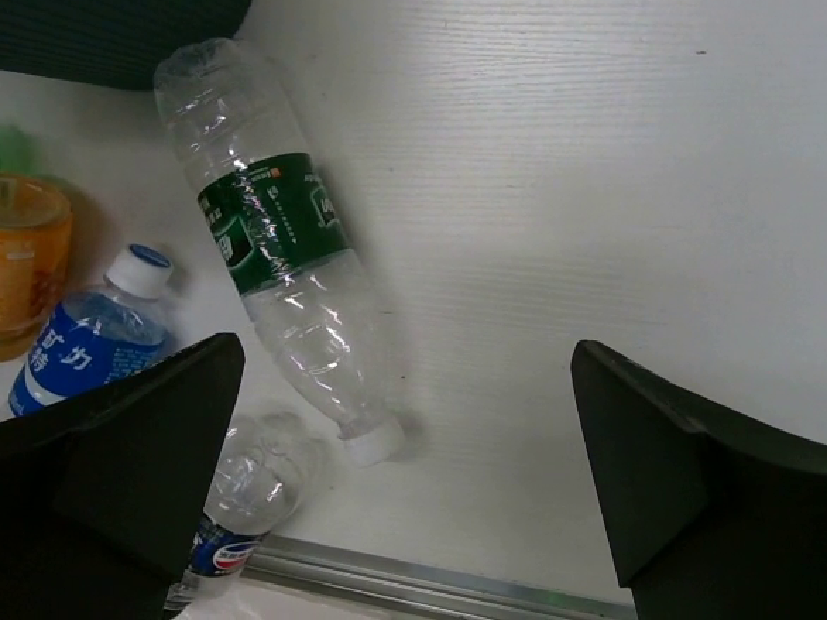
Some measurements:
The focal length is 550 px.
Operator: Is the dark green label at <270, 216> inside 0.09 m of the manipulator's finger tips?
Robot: No
